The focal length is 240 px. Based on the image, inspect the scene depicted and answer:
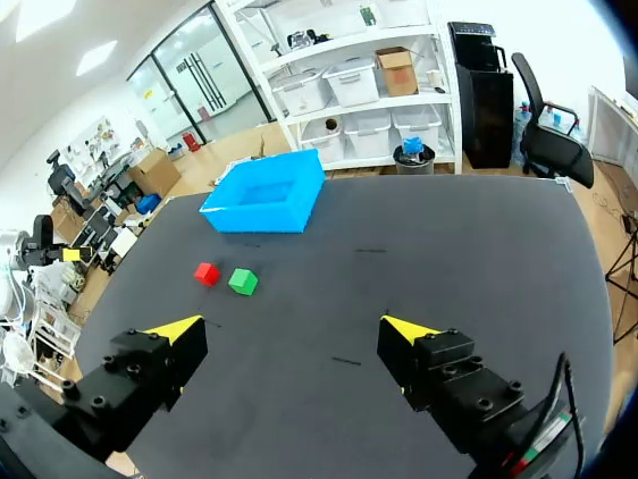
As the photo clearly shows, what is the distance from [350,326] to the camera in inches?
10.94

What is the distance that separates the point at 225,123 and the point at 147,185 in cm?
168.6

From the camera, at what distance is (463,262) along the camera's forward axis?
0.276 m

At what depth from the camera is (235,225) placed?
0.457 m

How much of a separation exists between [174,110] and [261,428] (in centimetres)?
472.5

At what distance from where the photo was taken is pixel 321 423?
0.671 ft

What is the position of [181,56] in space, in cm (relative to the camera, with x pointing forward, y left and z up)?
(248.3, 211.8, 292.4)

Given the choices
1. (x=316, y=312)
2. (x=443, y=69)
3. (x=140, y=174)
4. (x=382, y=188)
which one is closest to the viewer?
(x=316, y=312)

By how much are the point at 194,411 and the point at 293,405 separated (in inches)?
6.10

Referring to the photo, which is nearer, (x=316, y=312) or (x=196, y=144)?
(x=316, y=312)

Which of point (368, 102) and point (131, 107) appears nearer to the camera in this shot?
point (368, 102)

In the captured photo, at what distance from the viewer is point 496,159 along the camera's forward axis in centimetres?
126.1

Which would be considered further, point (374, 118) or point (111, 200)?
point (111, 200)

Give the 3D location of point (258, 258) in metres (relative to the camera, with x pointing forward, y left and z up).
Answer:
(0.409, 0.105, -0.033)

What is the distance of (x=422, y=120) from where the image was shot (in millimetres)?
1336

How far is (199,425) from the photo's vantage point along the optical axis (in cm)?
22.5

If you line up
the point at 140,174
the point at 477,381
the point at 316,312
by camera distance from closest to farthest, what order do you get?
the point at 477,381 < the point at 316,312 < the point at 140,174

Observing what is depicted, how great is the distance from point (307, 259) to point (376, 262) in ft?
0.354

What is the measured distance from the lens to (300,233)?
1.368ft

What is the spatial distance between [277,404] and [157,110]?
4.997m

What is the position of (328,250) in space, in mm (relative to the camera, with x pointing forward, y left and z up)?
(371, -15, -17)

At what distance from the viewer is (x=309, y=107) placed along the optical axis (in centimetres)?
132.5

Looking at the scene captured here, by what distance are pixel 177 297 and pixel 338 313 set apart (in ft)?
1.065
